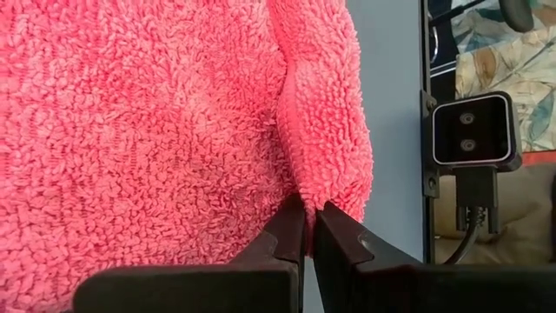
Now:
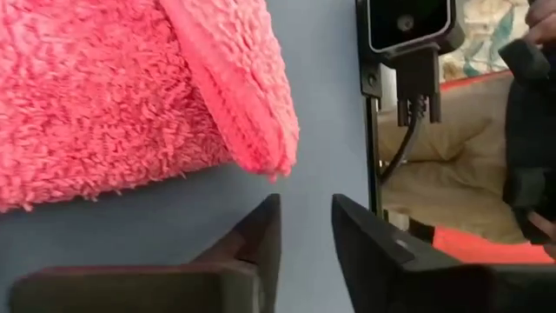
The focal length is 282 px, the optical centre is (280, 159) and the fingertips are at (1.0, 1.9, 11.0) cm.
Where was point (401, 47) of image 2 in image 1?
[462, 163]
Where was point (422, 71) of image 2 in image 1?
[482, 186]
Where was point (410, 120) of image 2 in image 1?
[468, 226]
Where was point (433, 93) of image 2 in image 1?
[492, 207]
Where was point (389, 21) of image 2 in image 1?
[452, 140]
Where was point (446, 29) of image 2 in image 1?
[505, 158]
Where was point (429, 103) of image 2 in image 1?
[488, 214]
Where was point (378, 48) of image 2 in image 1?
[440, 161]
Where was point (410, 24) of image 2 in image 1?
[472, 146]
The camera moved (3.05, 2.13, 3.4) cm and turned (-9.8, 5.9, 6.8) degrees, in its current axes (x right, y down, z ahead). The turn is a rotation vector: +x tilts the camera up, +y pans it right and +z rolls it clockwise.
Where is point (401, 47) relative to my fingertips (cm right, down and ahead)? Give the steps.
Match in image 1: (462, 163)
Lens distortion: small
With the camera's turn undone = (462, 163) rotated by (9.8, -5.9, -6.8) degrees = (423, 96)
Parallax in y = 96 − 47 = 49 px
Pixels from centre = 96 − 159 = -63 px
Depth = (focal length × move down − pixels from centre × move ahead) / parallax = (282 × 2.13 − (-63) × 3.4) / 49 = (600.66 − (-214.2)) / 49 = 814.86 / 49 = 16.6 cm
Right of the camera = (x − centre x) × depth / focal length = (401 − 280) × 16.6 / 282 = 7.1 cm
Down from the camera = (y − centre y) × depth / focal length = (47 − 159) × 16.6 / 282 = -6.6 cm
From the fingertips = (right, down, depth) − fingertips = (7.1, -6.6, 16.6) − (1.0, 1.9, 11.0) = (6.1, -8.5, 5.6) cm
Between the fingers? no
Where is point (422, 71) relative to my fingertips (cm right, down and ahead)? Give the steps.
Match in image 1: (482, 186)
Lens distortion: small
With the camera's turn undone = (482, 186) rotated by (9.8, -5.9, -6.8) degrees = (441, 116)
Parallax in y = 116 − 71 = 45 px
Pixels from centre = 116 − 159 = -43 px
Depth = (focal length × move down − pixels from centre × move ahead) / parallax = (282 × 2.13 − (-43) × 3.4) / 45 = (600.66 − (-146.2)) / 45 = 746.86 / 45 = 16.6 cm
Right of the camera = (x − centre x) × depth / focal length = (422 − 280) × 16.6 / 282 = 8.4 cm
Down from the camera = (y − centre y) × depth / focal length = (71 − 159) × 16.6 / 282 = -5.2 cm
From the fingertips = (right, down, depth) − fingertips = (8.4, -5.2, 16.6) − (1.0, 1.9, 11.0) = (7.4, -7.1, 5.6) cm
Between the fingers? no
